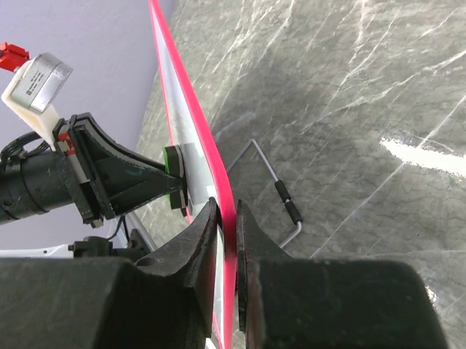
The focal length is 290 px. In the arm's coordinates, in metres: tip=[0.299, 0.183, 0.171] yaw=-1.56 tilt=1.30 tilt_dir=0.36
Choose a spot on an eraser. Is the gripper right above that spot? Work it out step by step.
Eraser: at (172, 158)
Spot straight below the gripper: (380, 225)
Error right in the image ≈ -0.154 m
Error up in the image ≈ 0.074 m
Image right, in the arm's axes = (cos(yaw), sin(yaw)) = (cos(-1.56), sin(-1.56)) = (0.011, -1.000)
Image up, in the arm's axes = (-sin(yaw), cos(yaw)) = (1.000, 0.011)
Move = error right × image right + error up × image up = -0.154 × (0.011, -1.000) + 0.074 × (1.000, 0.011) = (0.072, 0.155) m
Goal = tip + move = (0.299, 0.183) + (0.072, 0.155) = (0.371, 0.338) m
Distance to move = √(0.072² + 0.155²) = 0.171 m
Lined up (within 0.02 m)? 0.171 ≥ 0.02, so no
